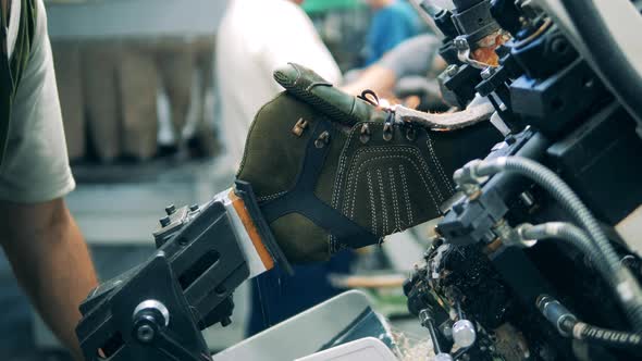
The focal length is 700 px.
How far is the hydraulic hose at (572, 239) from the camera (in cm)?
55.9
